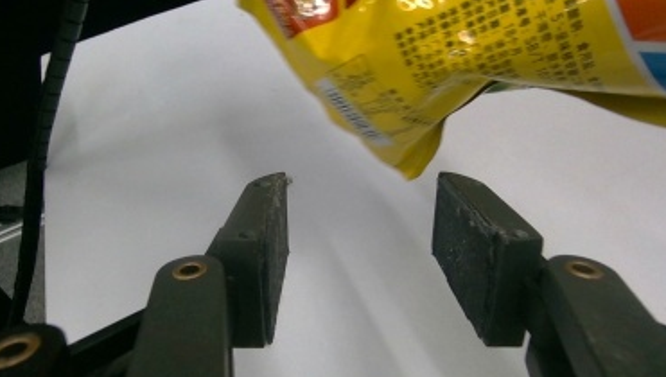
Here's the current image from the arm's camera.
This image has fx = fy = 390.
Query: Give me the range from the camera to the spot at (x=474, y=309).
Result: 8.0 cm
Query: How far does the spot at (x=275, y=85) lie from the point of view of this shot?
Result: 27.9 cm
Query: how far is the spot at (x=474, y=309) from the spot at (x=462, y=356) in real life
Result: 8.4 cm
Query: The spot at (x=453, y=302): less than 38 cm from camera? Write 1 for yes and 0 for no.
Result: 1
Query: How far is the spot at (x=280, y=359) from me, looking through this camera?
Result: 16.0 cm
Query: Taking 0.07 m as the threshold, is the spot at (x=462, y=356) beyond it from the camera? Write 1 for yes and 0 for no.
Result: 1
